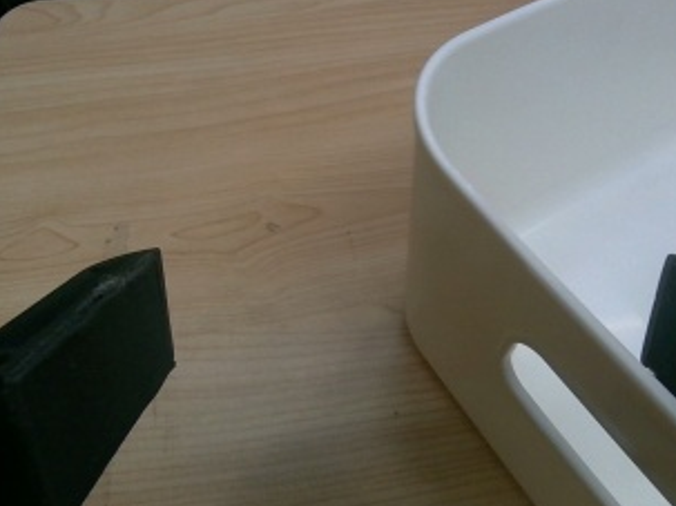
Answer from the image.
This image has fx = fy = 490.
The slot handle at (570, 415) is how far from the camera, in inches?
About 6 in

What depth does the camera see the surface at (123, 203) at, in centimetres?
About 21 cm

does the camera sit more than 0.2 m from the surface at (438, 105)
No

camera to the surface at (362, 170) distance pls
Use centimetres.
About 22 cm

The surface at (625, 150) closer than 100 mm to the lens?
No

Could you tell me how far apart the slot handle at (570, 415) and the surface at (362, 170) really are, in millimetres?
About 131 mm

